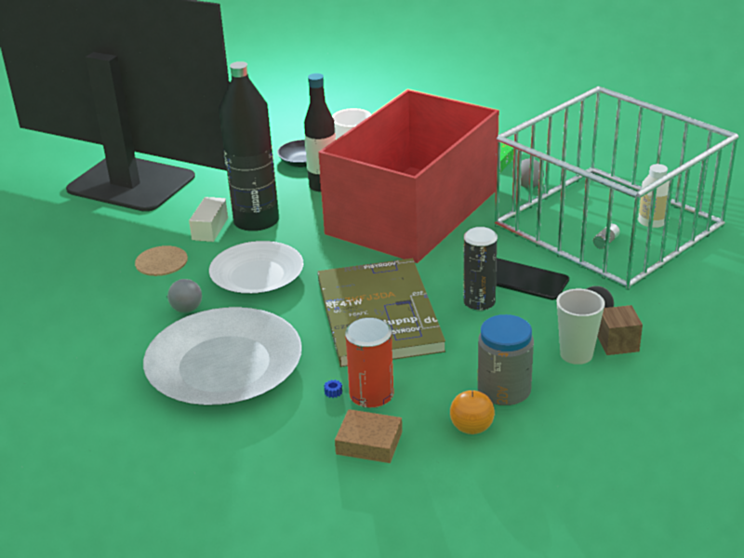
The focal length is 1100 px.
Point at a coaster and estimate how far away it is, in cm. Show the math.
Pixel: (161, 260)
Opposite edges: (136, 265), (186, 256)
Size in the image = √((186 - 136)² + (265 - 256)²) = 51 px
Physical size ≈ 9.0 cm
Depth = focal length · physical size / size in the image = 1100 · 9.0 / 51 = 194.1 cm
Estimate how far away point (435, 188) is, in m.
1.914
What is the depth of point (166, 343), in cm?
174.2
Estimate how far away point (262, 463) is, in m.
1.530
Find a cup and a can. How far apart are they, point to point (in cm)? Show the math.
Cup: at (578, 324), depth ≈ 163.1 cm
Can: at (369, 363), depth ≈ 156.6 cm
Offset across the image ≈ 31.4 cm
Depth offset = 163.1 - 156.6 = 6.5 cm
Distance = √(offset across the image² + depth offset²) = √(31.4² + 6.5²) = 32.1 cm
